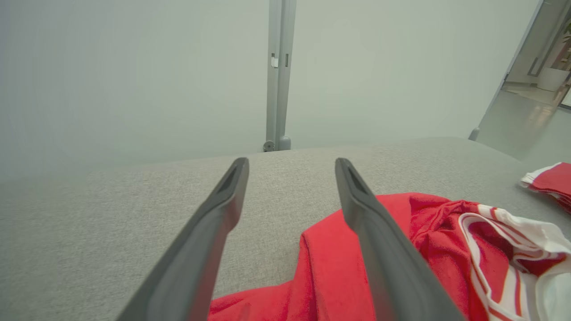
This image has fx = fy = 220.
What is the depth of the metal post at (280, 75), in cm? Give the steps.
True size ≈ 6.6 cm
Edges: (267, 75), (289, 76)
Apparent size = √((289 − 267)² + (76 − 75)²) = 22 px
Depth = focal length × true size ÷ apparent size = 220 × 6.6 ÷ 22 = 66.0 cm
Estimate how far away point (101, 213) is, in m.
0.240
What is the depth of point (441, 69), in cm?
77.2
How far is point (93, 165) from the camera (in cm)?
57.2
